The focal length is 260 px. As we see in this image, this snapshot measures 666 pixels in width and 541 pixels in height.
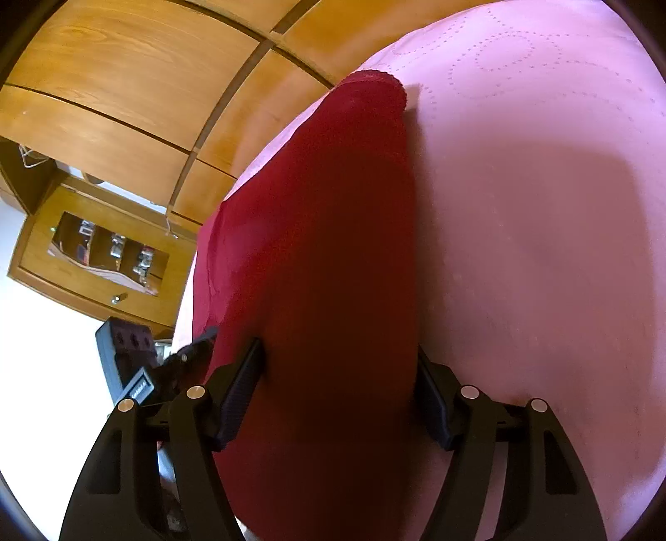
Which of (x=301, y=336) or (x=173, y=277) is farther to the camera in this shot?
(x=173, y=277)

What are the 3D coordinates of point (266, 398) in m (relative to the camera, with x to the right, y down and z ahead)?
(-0.028, 0.051, 0.096)

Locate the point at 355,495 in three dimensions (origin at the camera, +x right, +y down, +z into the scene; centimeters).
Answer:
(0.9, 8.7, 7.3)

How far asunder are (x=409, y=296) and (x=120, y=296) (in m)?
2.300

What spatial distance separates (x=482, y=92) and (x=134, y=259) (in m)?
3.168

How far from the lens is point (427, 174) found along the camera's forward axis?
0.462 feet

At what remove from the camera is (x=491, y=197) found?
0.106 meters

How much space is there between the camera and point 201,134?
0.509 metres

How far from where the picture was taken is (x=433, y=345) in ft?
0.354

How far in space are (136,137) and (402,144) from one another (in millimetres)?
731

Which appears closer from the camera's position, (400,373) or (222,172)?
(400,373)

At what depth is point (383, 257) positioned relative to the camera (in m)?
0.105

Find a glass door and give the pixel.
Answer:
(100, 258)

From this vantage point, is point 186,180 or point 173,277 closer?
point 186,180

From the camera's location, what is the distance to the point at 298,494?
74mm

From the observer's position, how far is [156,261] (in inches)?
85.02

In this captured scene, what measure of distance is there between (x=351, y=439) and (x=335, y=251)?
7.6cm

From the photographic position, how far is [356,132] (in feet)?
0.436
